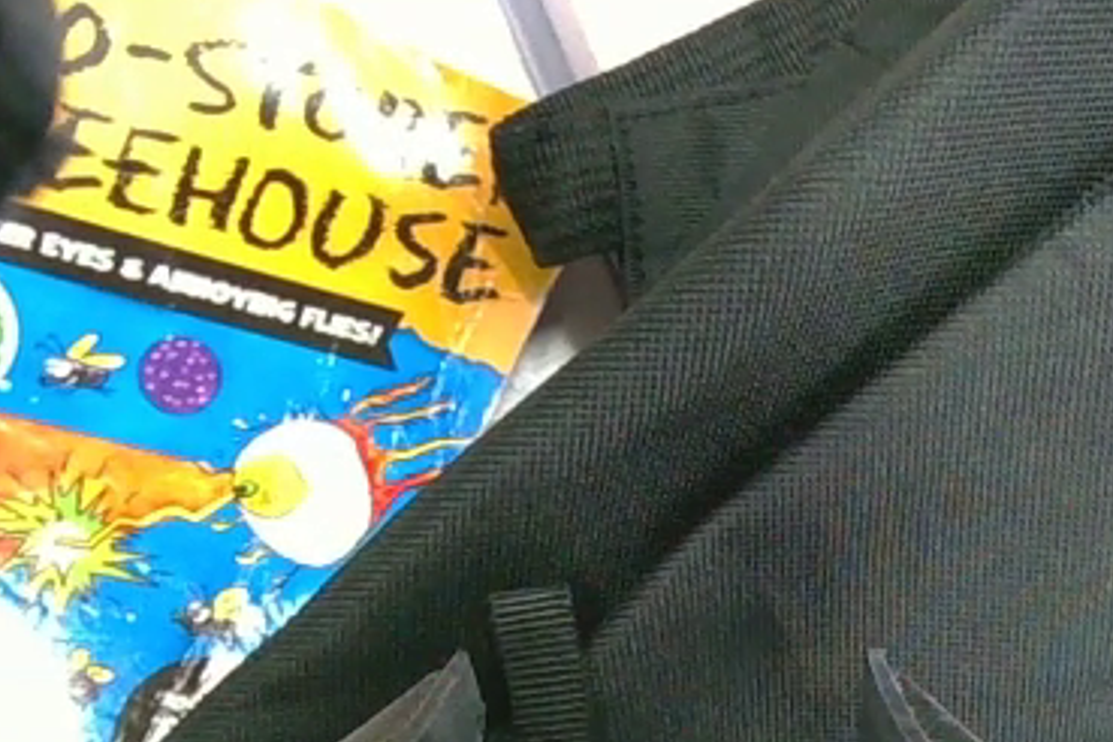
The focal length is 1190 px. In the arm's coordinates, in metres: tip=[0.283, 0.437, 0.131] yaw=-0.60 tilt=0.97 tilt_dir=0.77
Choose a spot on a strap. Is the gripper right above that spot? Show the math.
Strap: at (535, 625)
Going straight down, the gripper lands at: (651, 693)
Offset right in the image ≈ -0.015 m
Offset up in the image ≈ 0.009 m
Image right, in the arm's axes = (cos(yaw), sin(yaw)) = (cos(-0.60), sin(-0.60)) = (0.825, -0.565)
Image up, in the arm's axes = (-sin(yaw), cos(yaw)) = (0.565, 0.825)
Move = offset right × image right + offset up × image up = -0.015 × (0.825, -0.565) + 0.009 × (0.565, 0.825) = (-0.007, 0.016) m
New position = tip + move = (0.283, 0.437) + (-0.007, 0.016) = (0.276, 0.453) m
Length of the move = √((-0.007)² + 0.016²) = 0.017 m
Lined up (within 0.02 m)? 0.017 < 0.02, so yes
